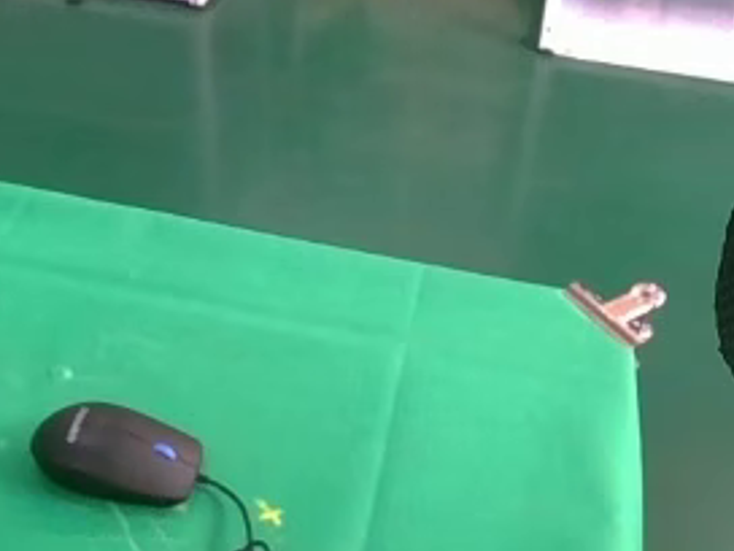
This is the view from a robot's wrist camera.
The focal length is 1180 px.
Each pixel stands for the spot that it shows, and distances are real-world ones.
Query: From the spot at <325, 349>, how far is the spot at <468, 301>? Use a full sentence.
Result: The distance from the spot at <325, 349> to the spot at <468, 301> is 12.6 cm.
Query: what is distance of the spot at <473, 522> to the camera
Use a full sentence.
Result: The spot at <473, 522> is at a depth of 73.9 cm.
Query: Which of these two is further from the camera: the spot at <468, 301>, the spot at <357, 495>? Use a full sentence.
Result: Of the spot at <468, 301> and the spot at <357, 495>, the one farther from the camera is the spot at <468, 301>.
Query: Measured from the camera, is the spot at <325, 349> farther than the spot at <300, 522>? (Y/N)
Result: Y
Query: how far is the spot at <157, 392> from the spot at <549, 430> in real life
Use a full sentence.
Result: The distance of the spot at <549, 430> from the spot at <157, 392> is about 26.3 cm.
